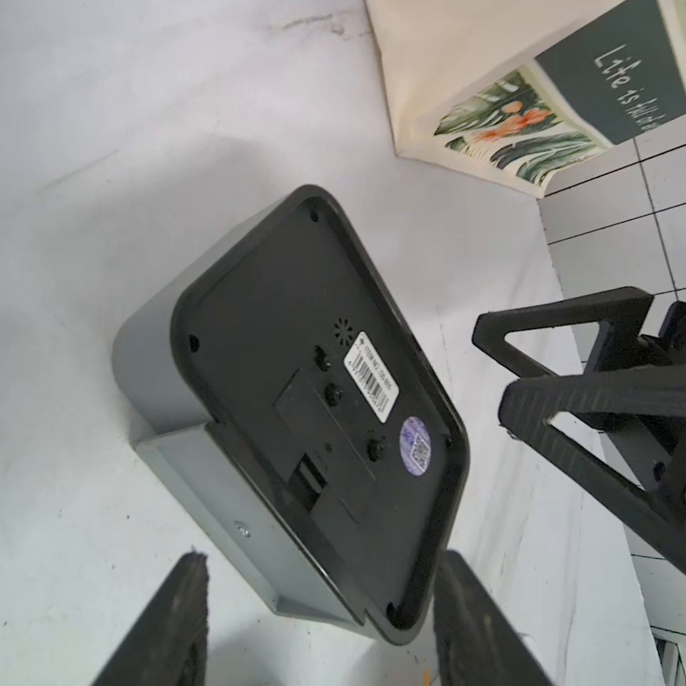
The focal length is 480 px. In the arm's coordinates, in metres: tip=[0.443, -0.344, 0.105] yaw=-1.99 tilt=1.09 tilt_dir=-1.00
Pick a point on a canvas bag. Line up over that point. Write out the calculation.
Canvas bag: pixel (639, 63)
Going straight down, the gripper lands at: (118, 545)
Offset right in the picture ~ 0.230 m
Offset up in the picture ~ 0.246 m
Picture right, in the arm's axes = (cos(yaw), sin(yaw)) = (cos(-1.99), sin(-1.99)) = (-0.407, -0.913)
Picture up, in the arm's axes = (-sin(yaw), cos(yaw)) = (0.913, -0.407)
Move = offset right * picture right + offset up * picture up = 0.230 * (-0.407, -0.913) + 0.246 * (0.913, -0.407) = (0.131, -0.310) m
Goal = tip + move = (0.443, -0.344) + (0.131, -0.310) = (0.574, -0.654) m
Length of the move = sqrt(0.131**2 + (-0.310)**2) = 0.337 m
Lined up to begin with (within 0.02 m)? 0.337 >= 0.02, so no
